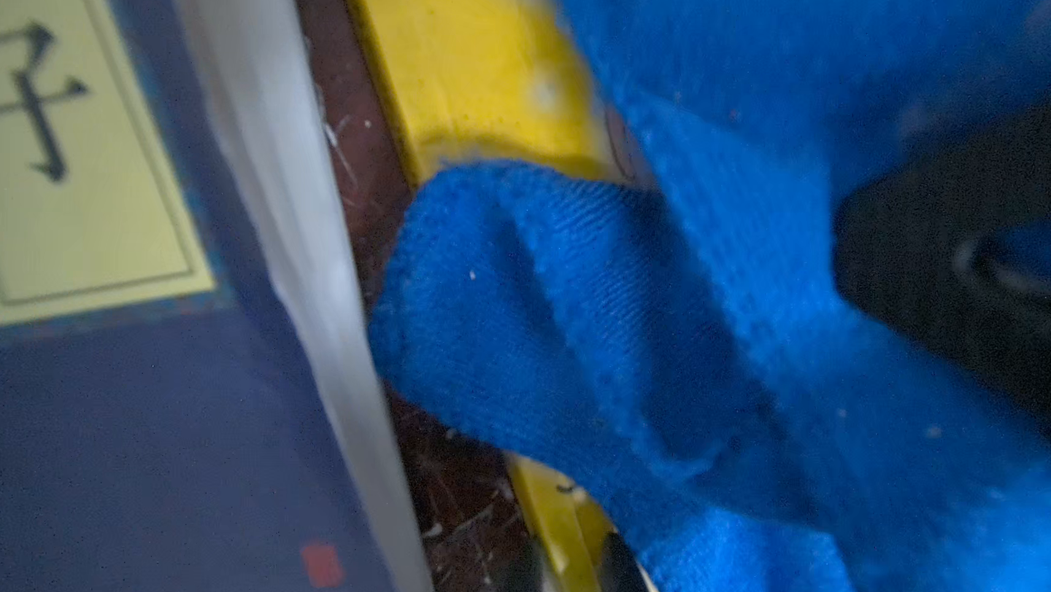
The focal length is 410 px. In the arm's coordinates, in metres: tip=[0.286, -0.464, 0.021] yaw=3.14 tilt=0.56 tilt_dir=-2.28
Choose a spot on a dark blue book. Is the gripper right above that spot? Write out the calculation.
Dark blue book: pixel (145, 434)
Going straight down, the gripper lands at: (571, 555)
Offset right in the picture ≈ -0.073 m
Offset up in the picture ≈ 0.036 m
Picture right, in the arm's axes = (cos(yaw), sin(yaw)) = (cos(3.14), sin(3.14)) = (-1.000, 0.002)
Picture up, in the arm's axes = (-sin(yaw), cos(yaw)) = (-0.002, -1.000)
Move = offset right × picture right + offset up × picture up = -0.073 × (-1.000, 0.002) + 0.036 × (-0.002, -1.000) = (0.073, -0.036) m
Goal = tip + move = (0.286, -0.464) + (0.073, -0.036) = (0.359, -0.500) m
Distance to move = √(0.073² + (-0.036)²) = 0.081 m
Lined up (within 0.02 m)? 0.081 ≥ 0.02, so no
